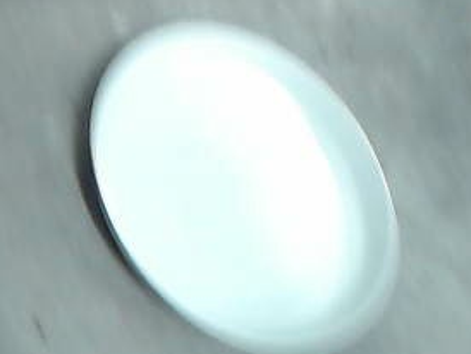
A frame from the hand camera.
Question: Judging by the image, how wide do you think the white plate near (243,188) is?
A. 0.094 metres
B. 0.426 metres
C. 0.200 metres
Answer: C

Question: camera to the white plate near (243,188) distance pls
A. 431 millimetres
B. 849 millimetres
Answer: A

